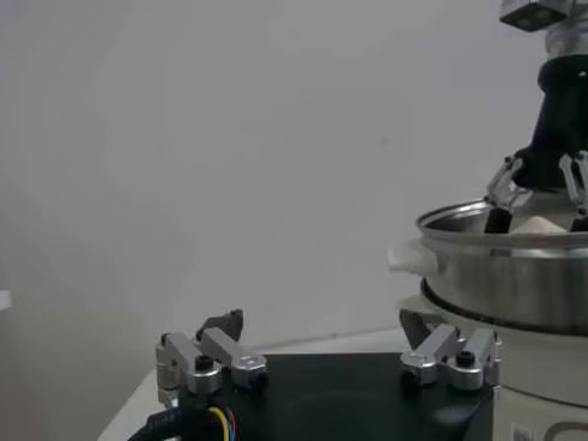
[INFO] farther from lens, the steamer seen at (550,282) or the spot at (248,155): the spot at (248,155)
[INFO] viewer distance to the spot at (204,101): 25.9 inches
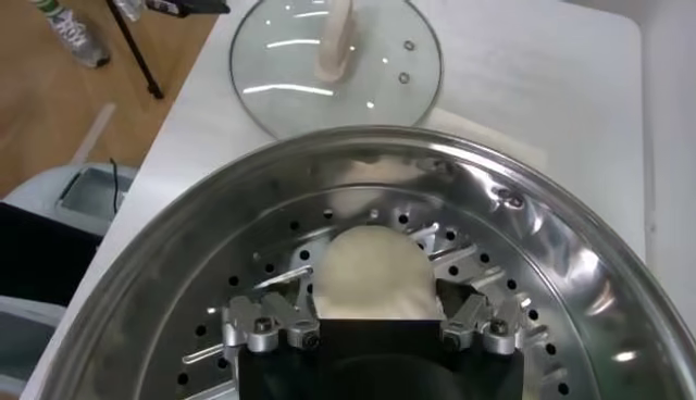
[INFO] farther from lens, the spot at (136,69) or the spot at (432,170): the spot at (136,69)
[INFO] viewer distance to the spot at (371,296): 7.8 inches
